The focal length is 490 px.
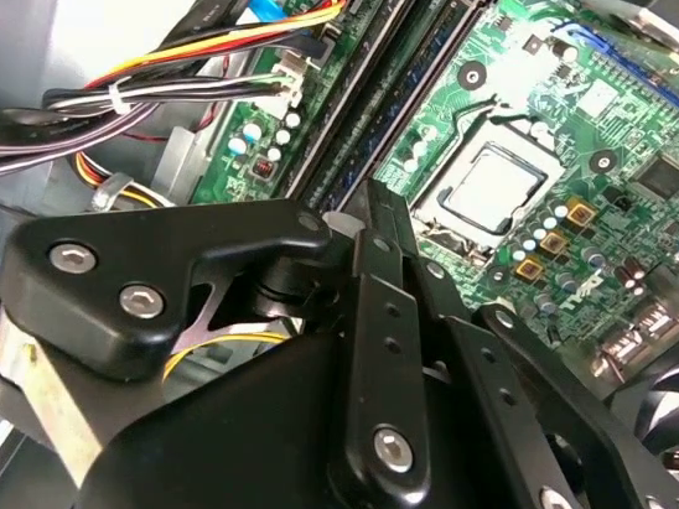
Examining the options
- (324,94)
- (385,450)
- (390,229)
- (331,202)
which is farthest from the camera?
(331,202)

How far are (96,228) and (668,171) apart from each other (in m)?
0.24

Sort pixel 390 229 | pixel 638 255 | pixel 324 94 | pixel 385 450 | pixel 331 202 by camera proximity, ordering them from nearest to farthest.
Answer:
1. pixel 385 450
2. pixel 390 229
3. pixel 324 94
4. pixel 331 202
5. pixel 638 255

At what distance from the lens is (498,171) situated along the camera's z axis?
221mm

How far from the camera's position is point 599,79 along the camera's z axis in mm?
202

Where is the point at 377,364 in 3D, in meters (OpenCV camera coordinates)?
(0.006, 0.017, 0.078)

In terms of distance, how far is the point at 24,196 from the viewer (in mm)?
191

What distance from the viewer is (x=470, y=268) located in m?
0.26

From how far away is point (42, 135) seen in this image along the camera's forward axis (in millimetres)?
156

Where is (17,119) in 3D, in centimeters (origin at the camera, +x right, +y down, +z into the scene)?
(-10.1, -4.2, 15.1)

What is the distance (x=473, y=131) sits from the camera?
21.3 cm

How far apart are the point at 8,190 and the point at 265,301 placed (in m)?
0.14

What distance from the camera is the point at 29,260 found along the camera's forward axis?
7.0cm

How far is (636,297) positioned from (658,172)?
0.08m

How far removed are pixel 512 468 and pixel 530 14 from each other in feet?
0.59

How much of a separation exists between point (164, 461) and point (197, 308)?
0.04 m

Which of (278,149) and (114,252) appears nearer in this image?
(114,252)

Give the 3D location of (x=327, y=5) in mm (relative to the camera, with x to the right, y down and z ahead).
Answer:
(-4, -83, 161)

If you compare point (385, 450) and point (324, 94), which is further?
point (324, 94)

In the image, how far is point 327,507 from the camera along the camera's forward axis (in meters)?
0.06

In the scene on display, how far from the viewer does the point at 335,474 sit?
0.06 metres

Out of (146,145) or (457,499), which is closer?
(457,499)

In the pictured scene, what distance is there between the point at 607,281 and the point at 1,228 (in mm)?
311
